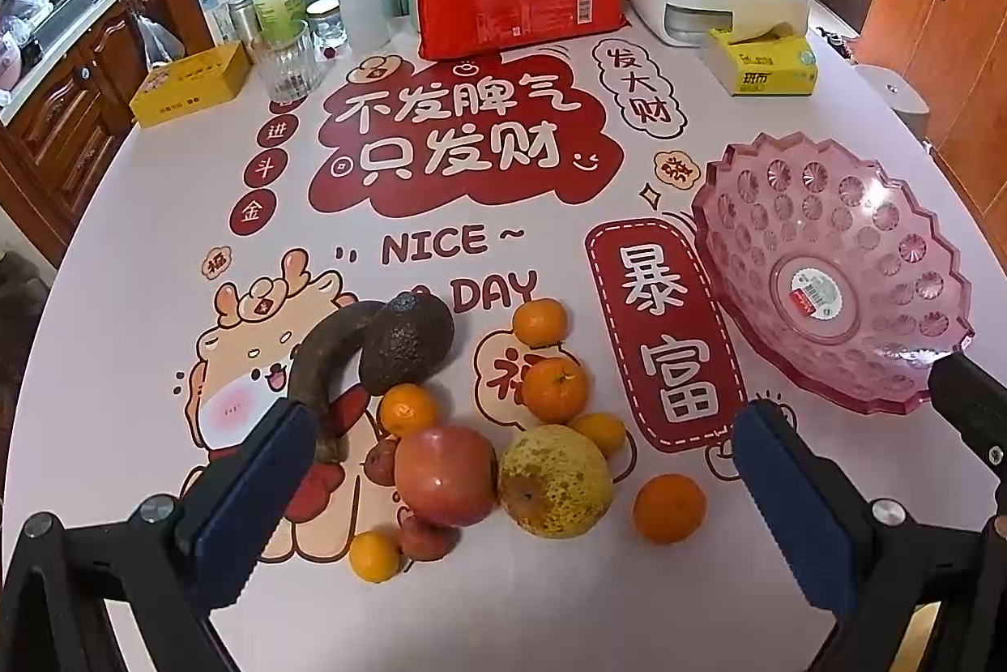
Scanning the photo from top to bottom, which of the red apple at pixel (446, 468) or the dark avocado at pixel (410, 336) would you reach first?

the dark avocado

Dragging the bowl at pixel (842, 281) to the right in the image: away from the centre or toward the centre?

away from the centre

